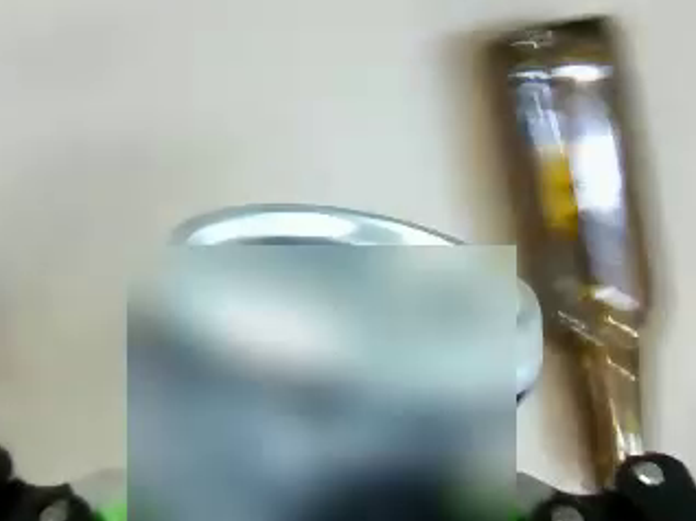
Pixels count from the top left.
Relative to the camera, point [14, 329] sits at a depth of 0.275 m.
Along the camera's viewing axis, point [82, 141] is 0.269 m out.
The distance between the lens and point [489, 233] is 0.302 m.
